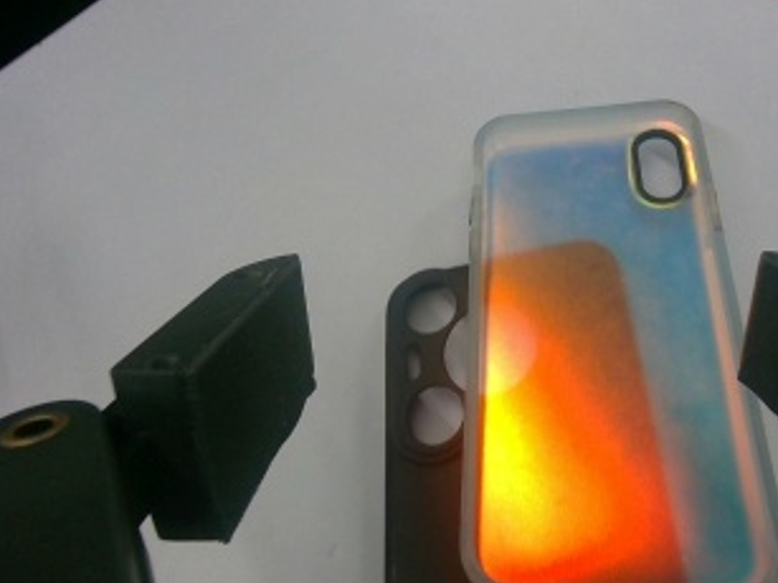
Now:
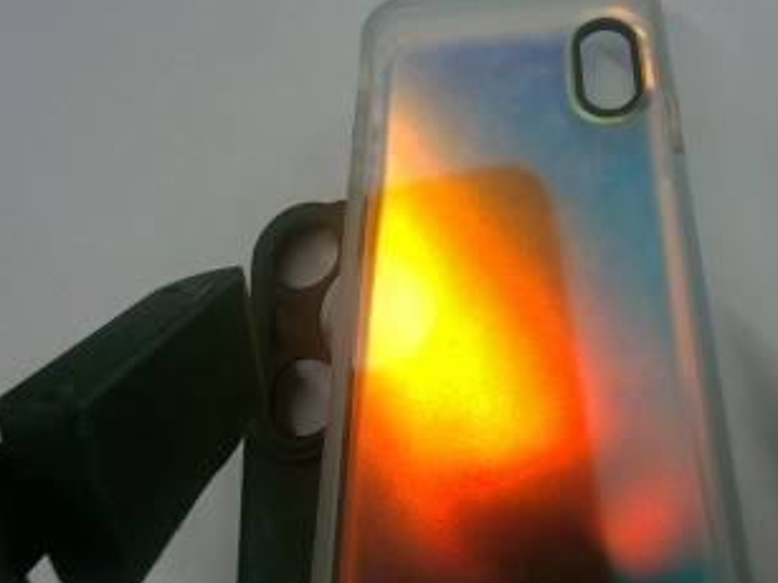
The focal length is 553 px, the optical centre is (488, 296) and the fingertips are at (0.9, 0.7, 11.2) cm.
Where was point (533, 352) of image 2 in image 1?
[612, 380]
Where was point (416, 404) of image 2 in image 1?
[527, 420]
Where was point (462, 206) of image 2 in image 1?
[553, 271]
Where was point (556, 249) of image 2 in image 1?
[626, 303]
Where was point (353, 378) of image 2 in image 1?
[478, 400]
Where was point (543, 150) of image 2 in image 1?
[613, 229]
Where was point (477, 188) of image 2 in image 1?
[564, 257]
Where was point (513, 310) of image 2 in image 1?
[595, 348]
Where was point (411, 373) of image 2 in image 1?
[522, 396]
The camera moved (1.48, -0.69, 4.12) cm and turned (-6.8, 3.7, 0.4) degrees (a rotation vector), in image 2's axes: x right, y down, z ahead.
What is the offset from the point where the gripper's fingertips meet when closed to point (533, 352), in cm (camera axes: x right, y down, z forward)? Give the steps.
Match in image 1: (612, 380)
Lens distortion: small
Corrected for the turn = (612, 380) rotated by (6.8, -3.7, -0.4) degrees = (574, 312)
Shift in x = 574 − 533 = 41 px
Pixels from centre = 574 − 488 = 86 px
Depth = (focal length × move right − pixels from centre × move ahead) ÷ shift = (553 × 1.48 − 86 × 4.12) ÷ 41 = (818.44 − 354.32) ÷ 41 = 464.12 ÷ 41 = 11.3 cm
Right of the camera = (x − centre x) × depth ÷ focal length = (533 − 488) × 11.3 ÷ 553 = 0.9 cm
Down from the camera = (y − centre y) × depth ÷ focal length = (352 − 296) × 11.3 ÷ 553 = 1.1 cm
Offset = (right, down, depth) − fingertips = (0.9, 1.1, 11.3) − (0.9, 0.7, 11.2) = (0.0, 0.4, 0.1) cm
Would the fingertips close on that exact spot? yes
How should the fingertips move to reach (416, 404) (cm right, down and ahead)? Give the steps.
Match in image 1: (527, 420)
Lens distortion: small
Corrected for the turn = (527, 420) rotated by (6.8, -3.7, -0.4) degrees = (491, 352)
Shift in x = 491 − 416 = 75 px
Pixels from centre = 491 − 488 = 3 px
Depth = (focal length × move right − pixels from centre × move ahead) ÷ shift = (553 × 1.48 − 3 × 4.12) ÷ 75 = (818.44 − 12.36) ÷ 75 = 806.08 ÷ 75 = 10.7 cm
Right of the camera = (x − centre x) × depth ÷ focal length = (416 − 488) × 10.7 ÷ 553 = -1.4 cm
Down from the camera = (y − centre y) × depth ÷ focal length = (404 − 296) × 10.7 ÷ 553 = 2.1 cm
Offset = (right, down, depth) − fingertips = (-1.4, 2.1, 10.7) − (0.9, 0.7, 11.2) = (-2.3, 1.4, -0.5) cm
Would the fingertips close on that exact spot? maybe
